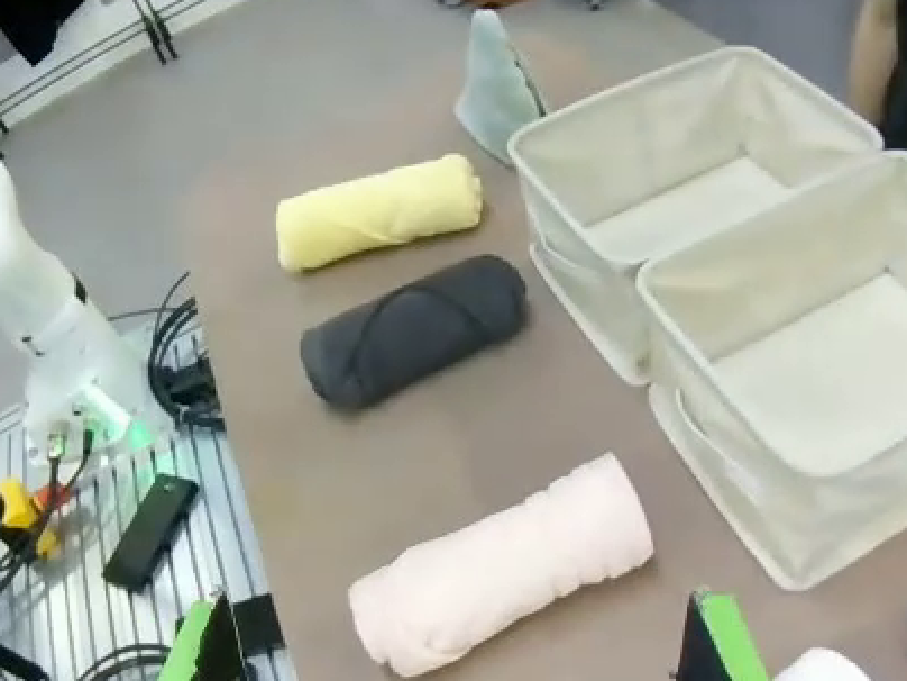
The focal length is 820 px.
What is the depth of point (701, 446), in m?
0.575
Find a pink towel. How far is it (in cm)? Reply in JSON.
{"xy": [454, 589], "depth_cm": 53.5}
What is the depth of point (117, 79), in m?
3.776
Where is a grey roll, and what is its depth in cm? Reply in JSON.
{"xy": [445, 318], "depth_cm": 71.3}
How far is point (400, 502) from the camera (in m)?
0.677
